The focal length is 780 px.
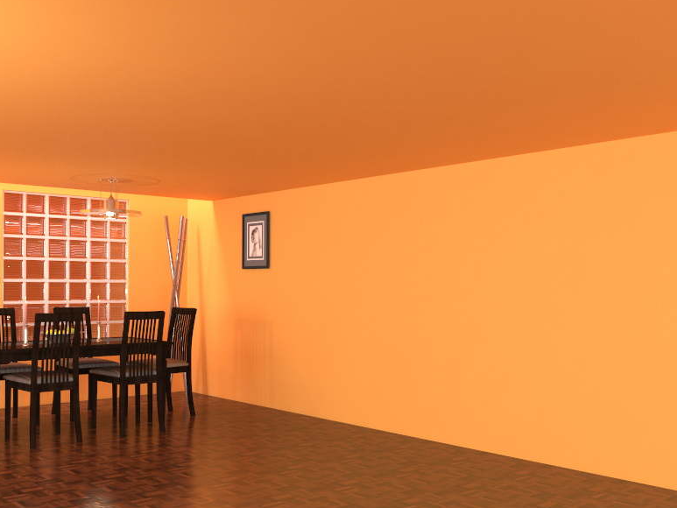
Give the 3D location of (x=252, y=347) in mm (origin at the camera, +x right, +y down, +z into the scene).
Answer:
(-703, 764, 6310)

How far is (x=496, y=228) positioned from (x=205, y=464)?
2.12m

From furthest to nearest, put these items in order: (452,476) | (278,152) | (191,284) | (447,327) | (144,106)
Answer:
(191,284) > (447,327) > (278,152) > (452,476) > (144,106)

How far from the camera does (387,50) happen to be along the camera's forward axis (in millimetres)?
2494

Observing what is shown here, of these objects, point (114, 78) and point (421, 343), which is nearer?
point (114, 78)

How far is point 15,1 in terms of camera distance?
204 centimetres

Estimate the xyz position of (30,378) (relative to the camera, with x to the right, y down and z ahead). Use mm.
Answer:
(-1850, 749, 4567)

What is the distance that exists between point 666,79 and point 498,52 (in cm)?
75

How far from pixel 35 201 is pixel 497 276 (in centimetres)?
379

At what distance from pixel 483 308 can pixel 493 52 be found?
2.32m

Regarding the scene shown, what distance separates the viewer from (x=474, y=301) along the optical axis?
4656 millimetres

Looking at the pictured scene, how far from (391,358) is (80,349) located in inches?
80.2

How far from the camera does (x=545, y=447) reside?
14.0 feet

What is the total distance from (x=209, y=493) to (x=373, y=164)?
87.4 inches

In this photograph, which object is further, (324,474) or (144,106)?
(324,474)

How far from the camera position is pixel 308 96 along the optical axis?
3.09m

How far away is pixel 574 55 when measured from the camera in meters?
2.57

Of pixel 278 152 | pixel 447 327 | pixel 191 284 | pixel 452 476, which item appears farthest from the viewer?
pixel 191 284

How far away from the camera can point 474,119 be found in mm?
3524

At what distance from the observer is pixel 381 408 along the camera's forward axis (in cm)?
520

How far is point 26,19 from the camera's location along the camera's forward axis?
218 cm

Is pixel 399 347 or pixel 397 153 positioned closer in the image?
pixel 397 153

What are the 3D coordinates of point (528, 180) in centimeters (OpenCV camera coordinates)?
(106, -41, 441)
